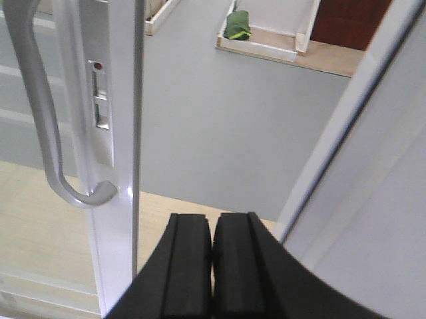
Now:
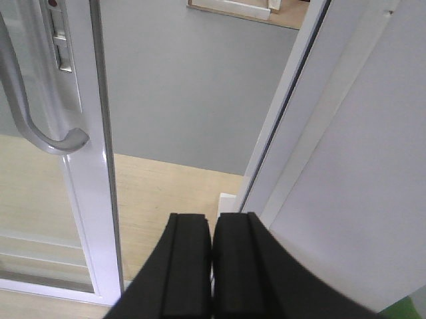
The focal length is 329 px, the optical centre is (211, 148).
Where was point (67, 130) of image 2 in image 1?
[96, 183]
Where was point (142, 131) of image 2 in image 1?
[164, 167]
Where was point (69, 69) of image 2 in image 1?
[106, 126]
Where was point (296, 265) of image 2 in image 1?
on the gripper
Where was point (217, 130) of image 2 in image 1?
[239, 171]
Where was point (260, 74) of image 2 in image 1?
[285, 115]
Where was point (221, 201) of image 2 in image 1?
hidden
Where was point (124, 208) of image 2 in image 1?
[141, 247]
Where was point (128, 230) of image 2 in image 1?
hidden
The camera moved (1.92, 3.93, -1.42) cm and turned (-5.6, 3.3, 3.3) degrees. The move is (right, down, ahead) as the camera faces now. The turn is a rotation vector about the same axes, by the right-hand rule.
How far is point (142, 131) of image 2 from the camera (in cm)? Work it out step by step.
Same point in image 1: (164, 167)
Lens distortion: small
With the camera's turn undone = (164, 167) rotated by (5.6, -3.3, -3.3) degrees = (145, 138)
Parallax in y = 138 - 131 = 7 px, too small to triangulate
Estimated depth ≈ 163.0 cm
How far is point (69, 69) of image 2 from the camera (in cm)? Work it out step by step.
Same point in image 1: (106, 126)
Lens distortion: small
With the camera's turn undone = (106, 126) rotated by (5.6, -3.3, -3.3) degrees = (81, 99)
Parallax in y = 99 - 69 = 30 px
Pixels from centre = 99 - 148 = -49 px
Depth = (focal length · move down - pixels from centre · move ahead) / parallax = (329 · 3.93 - (-49) · (-1.42)) / 30 = (1292.97 - 69.58) / 30 = 1223.39 / 30 = 40.8 cm
